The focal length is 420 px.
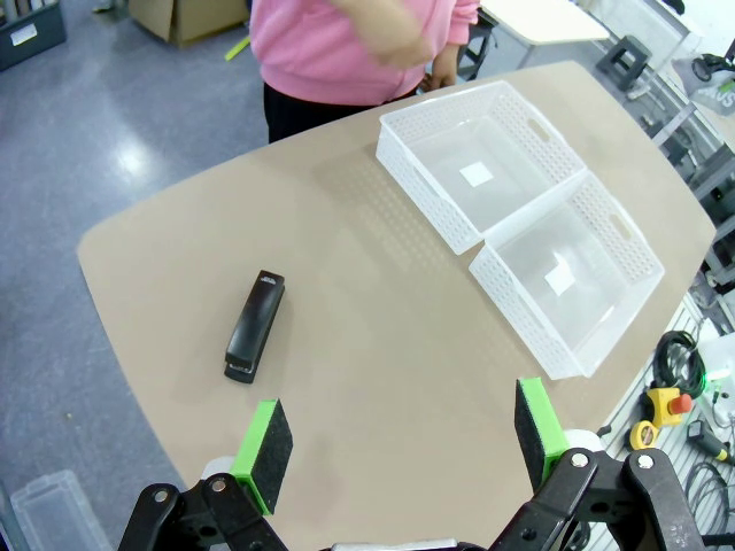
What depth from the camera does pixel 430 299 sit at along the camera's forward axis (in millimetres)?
522

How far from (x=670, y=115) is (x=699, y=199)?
66.44 inches

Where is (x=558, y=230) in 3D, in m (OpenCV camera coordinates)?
(0.310, -0.084, 0.627)

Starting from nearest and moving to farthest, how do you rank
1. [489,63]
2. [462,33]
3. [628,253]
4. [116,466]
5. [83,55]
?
[628,253] < [462,33] < [116,466] < [83,55] < [489,63]

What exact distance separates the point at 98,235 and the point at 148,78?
176.9 cm

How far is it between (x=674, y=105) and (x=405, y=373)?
4.097 m

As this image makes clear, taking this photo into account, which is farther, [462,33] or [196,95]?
[196,95]

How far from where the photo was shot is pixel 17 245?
1231mm

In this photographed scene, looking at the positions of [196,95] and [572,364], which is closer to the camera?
[572,364]

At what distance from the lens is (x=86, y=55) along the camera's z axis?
171.3cm

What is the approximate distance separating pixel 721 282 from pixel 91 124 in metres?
3.546

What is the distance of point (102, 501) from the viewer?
0.984 m

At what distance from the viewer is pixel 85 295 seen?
4.072 feet

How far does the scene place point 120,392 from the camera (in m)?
1.148

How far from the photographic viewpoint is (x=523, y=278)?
570 mm

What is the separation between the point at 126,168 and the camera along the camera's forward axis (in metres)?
1.489

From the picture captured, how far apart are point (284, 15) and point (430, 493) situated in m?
0.690

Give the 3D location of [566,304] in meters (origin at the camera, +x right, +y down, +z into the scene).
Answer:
(0.295, 0.034, 0.571)

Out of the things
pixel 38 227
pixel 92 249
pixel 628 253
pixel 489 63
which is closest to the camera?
pixel 92 249

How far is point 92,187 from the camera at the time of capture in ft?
4.651

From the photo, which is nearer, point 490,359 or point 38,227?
point 490,359

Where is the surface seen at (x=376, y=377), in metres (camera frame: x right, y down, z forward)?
(0.009, 0.108, 0.464)

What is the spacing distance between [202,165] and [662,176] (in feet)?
5.264
